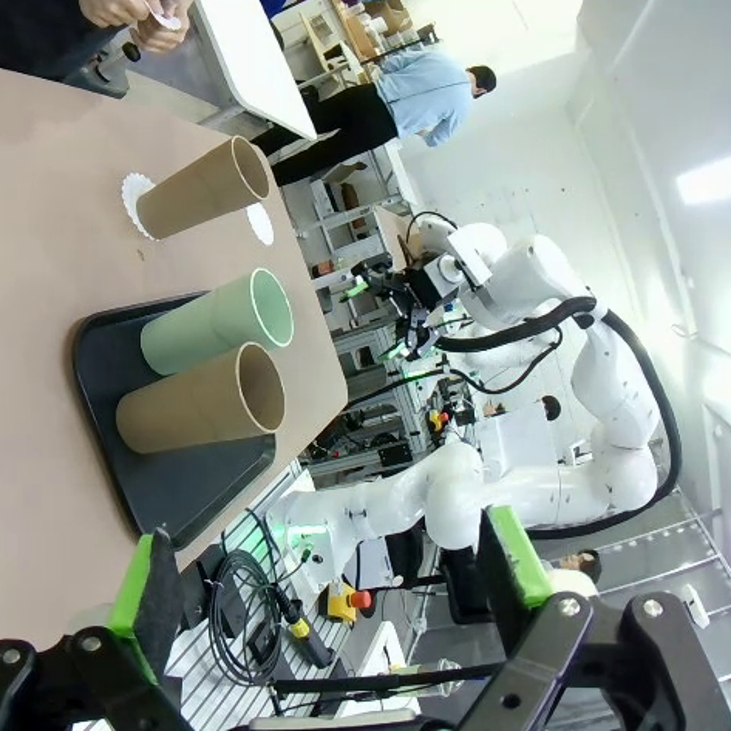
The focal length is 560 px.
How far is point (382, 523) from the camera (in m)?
1.044
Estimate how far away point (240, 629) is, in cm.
86.4
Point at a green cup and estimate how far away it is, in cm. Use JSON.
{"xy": [249, 309], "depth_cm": 55.3}
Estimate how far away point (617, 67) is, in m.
3.589
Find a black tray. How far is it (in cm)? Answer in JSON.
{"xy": [173, 490], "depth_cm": 61.0}
